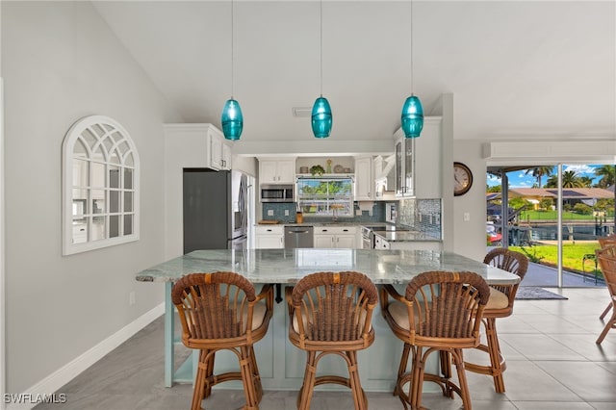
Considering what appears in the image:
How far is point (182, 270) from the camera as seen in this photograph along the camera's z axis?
2.14m

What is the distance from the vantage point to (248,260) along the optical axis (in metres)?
2.50

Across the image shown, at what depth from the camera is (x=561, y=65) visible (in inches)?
135

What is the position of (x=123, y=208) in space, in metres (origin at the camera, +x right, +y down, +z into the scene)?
(-1.74, 0.03, 3.18)

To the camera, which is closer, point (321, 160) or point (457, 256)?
point (457, 256)

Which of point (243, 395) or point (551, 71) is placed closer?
point (243, 395)

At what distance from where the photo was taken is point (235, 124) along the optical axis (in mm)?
2396

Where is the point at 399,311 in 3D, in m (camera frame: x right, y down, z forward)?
(0.56, 0.65, 2.06)

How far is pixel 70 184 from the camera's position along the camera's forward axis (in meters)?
2.45

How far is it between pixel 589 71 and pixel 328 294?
3845 millimetres

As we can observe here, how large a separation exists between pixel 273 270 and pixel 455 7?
106 inches

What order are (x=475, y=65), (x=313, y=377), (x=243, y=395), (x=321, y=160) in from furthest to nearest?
1. (x=321, y=160)
2. (x=475, y=65)
3. (x=243, y=395)
4. (x=313, y=377)

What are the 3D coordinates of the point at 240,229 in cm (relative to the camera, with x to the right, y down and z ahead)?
(-94, 34, 468)

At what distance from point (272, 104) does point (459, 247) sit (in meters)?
3.39

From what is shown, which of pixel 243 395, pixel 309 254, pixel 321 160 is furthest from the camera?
pixel 321 160

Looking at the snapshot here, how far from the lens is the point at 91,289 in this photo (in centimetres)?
272

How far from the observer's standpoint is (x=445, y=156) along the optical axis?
12.7ft

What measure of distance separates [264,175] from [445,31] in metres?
4.09

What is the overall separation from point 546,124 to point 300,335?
463 cm

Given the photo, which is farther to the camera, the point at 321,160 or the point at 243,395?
the point at 321,160

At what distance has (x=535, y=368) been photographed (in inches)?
103

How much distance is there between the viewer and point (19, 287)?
2.05m

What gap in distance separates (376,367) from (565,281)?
4405 millimetres
